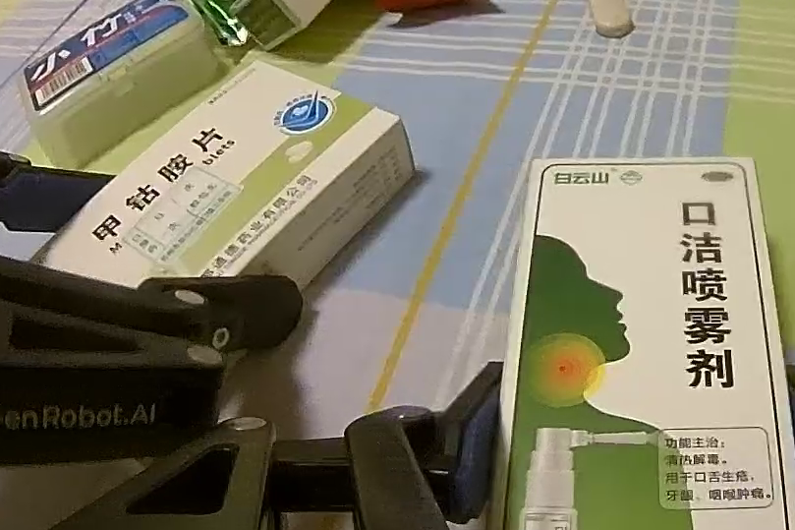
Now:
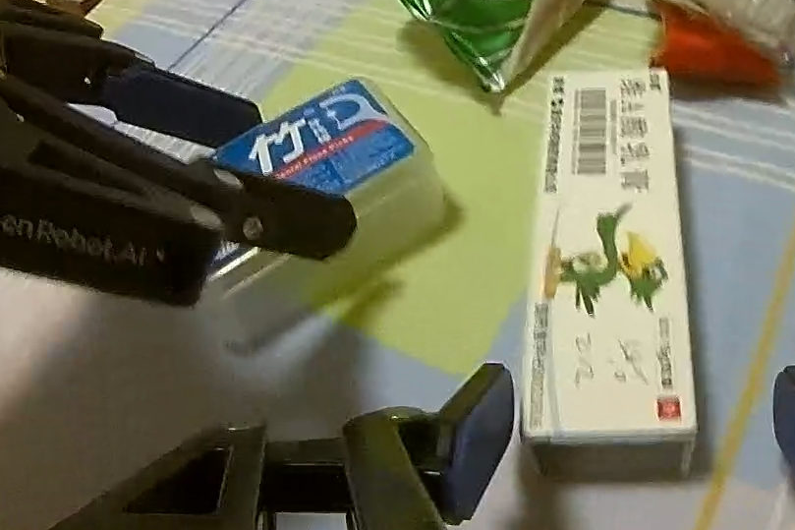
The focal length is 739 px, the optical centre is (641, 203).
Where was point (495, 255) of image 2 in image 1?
hidden
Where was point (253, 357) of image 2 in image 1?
hidden
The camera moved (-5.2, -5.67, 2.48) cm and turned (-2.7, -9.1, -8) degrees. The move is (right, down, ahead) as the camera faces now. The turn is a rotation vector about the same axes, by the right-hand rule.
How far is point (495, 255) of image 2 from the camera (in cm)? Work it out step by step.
Same point in image 1: hidden, so can't triangulate
Depth ≈ 22.3 cm
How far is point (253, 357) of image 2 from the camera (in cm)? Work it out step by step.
Same point in image 1: hidden, so can't triangulate
Depth ≈ 19.8 cm
